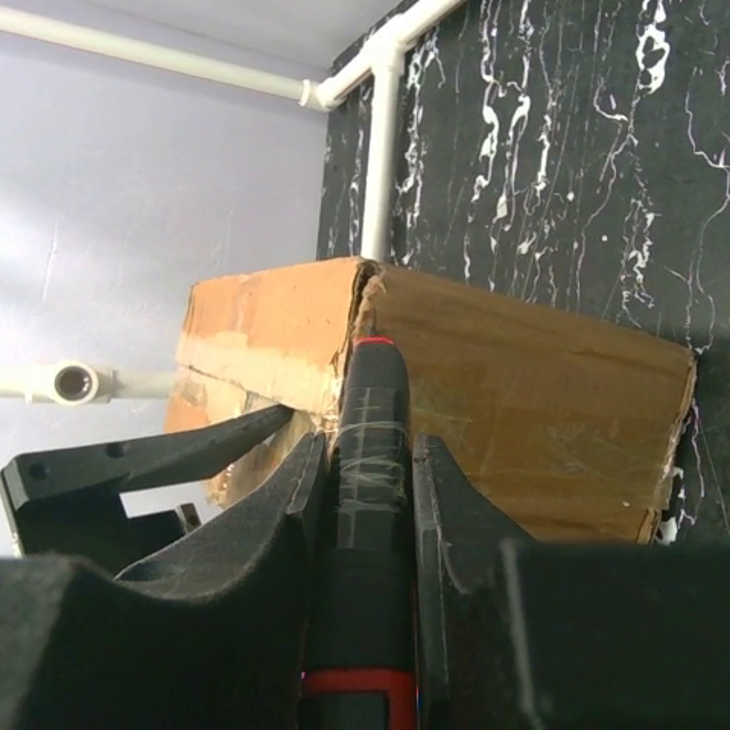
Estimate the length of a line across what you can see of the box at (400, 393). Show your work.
Physical span ≈ 33.0 cm
Opposite edges: (180, 371), (681, 422)
Span in the image = √((681 − 180)² + (422 − 371)²) = 504 px
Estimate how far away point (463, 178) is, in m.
0.580
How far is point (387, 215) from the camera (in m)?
0.687
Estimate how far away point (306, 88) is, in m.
0.826
